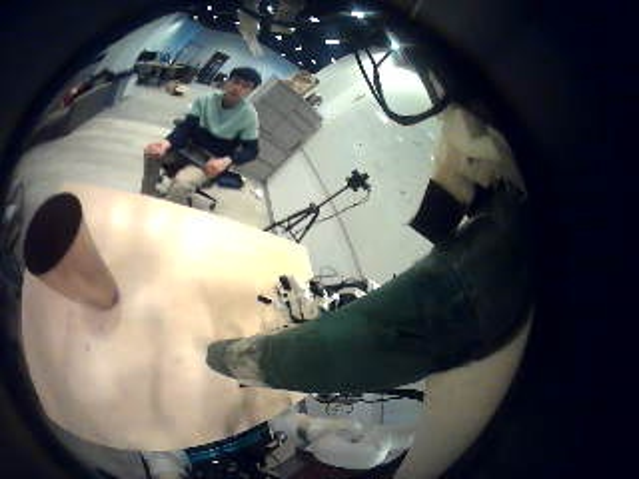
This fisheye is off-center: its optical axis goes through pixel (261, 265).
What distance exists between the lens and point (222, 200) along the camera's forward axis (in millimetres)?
1614

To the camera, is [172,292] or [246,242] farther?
[246,242]

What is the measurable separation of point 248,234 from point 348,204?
108.2cm

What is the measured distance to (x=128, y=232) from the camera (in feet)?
1.069

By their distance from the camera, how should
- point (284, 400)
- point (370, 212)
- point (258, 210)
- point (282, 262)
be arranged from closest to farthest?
point (284, 400), point (282, 262), point (370, 212), point (258, 210)

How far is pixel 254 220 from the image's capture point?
1843 millimetres

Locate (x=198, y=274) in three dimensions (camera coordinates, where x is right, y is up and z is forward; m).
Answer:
(-0.198, -0.026, 0.431)

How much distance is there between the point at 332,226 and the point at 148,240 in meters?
1.390

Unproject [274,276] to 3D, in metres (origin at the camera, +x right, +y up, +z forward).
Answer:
(0.046, -0.047, 0.646)

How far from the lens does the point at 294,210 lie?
171.5cm

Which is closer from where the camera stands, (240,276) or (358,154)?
(240,276)

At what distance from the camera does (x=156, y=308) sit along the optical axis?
1.053 feet

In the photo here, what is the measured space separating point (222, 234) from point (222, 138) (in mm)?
795

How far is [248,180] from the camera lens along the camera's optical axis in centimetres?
213.3

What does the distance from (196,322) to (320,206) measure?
3.159 feet

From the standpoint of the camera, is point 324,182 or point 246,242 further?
point 324,182

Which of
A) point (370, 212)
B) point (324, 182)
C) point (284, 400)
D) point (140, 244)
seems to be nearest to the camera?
point (140, 244)

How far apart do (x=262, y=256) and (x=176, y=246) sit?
1.137 ft

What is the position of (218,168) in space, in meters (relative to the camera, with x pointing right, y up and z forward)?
(-0.267, 0.574, 0.763)

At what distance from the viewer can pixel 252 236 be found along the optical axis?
2.127 feet

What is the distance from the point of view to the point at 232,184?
5.724 ft

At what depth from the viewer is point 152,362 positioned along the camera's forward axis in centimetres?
26.3

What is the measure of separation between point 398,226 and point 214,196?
177.1 cm
